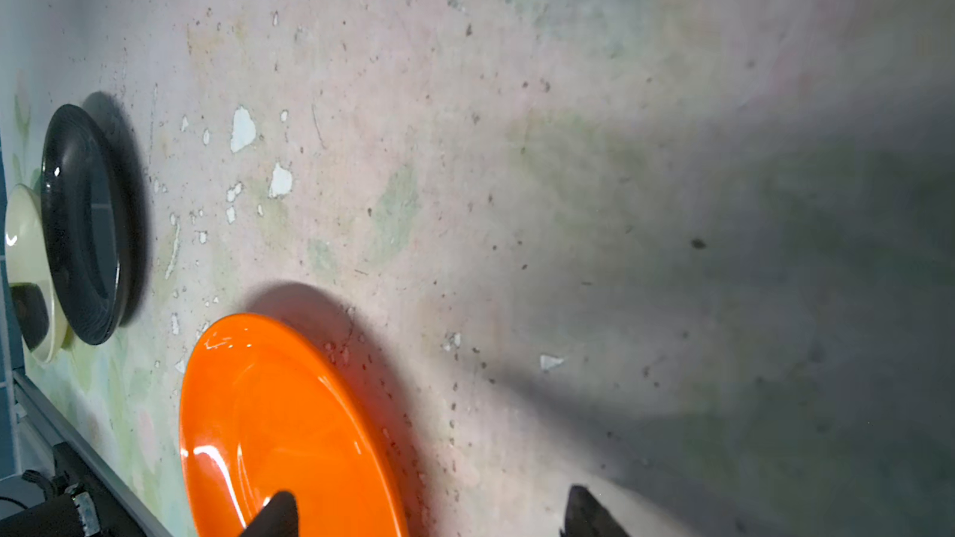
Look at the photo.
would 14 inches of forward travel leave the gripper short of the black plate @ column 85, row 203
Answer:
No
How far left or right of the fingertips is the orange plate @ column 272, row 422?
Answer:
Left: 2.7 inches
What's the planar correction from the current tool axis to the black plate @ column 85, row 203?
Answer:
Left: 9.2 inches, up: 0.2 inches
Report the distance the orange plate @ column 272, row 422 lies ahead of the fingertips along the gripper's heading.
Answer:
3.1 inches
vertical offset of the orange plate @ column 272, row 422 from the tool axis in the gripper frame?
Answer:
Down: 2.1 inches
